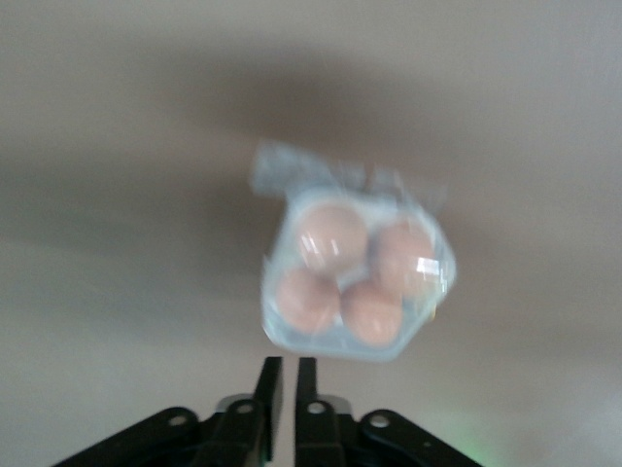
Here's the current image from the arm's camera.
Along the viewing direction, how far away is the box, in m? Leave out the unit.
0.239

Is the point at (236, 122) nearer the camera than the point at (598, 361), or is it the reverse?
point at (236, 122)

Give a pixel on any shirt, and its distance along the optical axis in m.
Shirt not visible

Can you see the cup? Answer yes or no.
No

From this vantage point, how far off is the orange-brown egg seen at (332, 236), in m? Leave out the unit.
0.212

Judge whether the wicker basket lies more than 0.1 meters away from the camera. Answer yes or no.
Wicker basket not visible

